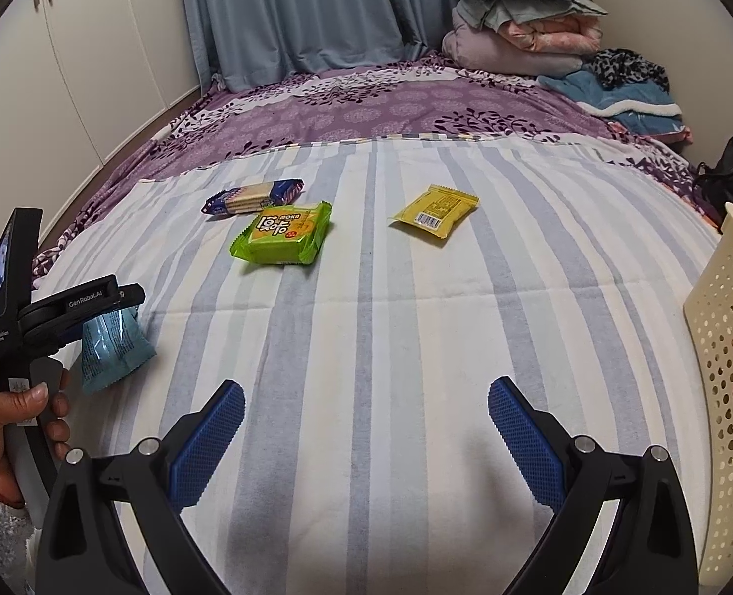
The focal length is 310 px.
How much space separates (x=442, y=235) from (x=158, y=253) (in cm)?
31.8

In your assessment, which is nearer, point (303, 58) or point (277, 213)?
point (277, 213)

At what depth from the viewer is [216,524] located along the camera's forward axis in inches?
4.99

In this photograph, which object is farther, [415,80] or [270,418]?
[415,80]

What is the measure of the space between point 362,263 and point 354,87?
3.000 feet

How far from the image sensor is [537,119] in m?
0.612

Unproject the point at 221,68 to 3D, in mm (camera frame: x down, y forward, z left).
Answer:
(-1076, 1019, 685)

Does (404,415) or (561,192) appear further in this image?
(561,192)

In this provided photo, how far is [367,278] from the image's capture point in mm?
229

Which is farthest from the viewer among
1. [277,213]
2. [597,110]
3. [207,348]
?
[597,110]

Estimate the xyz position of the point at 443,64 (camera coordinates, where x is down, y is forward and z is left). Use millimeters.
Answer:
(-956, 958, -316)

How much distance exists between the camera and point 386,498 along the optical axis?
5.25 inches

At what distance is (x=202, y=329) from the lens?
22.2cm

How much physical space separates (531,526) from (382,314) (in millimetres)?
165

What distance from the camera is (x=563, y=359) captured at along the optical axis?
163 millimetres

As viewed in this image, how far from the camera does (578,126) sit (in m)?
0.572

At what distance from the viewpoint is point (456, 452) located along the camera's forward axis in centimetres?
14.4

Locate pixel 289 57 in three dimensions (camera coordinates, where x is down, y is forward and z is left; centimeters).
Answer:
(-109.8, 105.0, 35.2)

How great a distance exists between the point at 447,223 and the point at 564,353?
137 millimetres

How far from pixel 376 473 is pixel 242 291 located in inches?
6.88

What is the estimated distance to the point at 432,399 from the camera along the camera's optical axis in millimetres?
165

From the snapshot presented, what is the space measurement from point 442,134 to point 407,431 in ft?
1.929

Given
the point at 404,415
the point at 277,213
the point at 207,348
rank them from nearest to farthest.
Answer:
the point at 404,415
the point at 207,348
the point at 277,213
